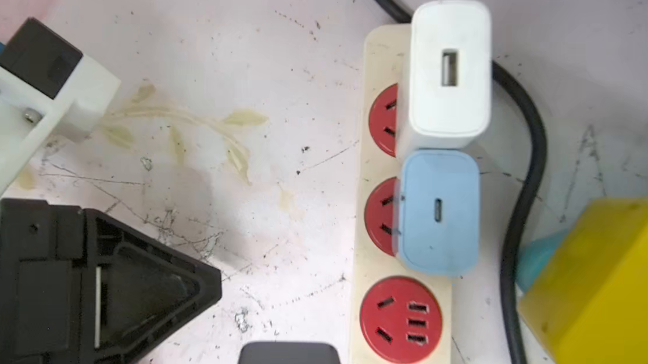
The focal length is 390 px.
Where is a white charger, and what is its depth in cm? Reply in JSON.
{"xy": [446, 78], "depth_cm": 13.8}
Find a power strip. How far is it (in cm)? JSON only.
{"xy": [399, 301], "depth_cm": 18.2}
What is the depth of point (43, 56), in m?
0.167
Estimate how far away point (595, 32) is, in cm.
20.9
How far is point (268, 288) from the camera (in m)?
0.227
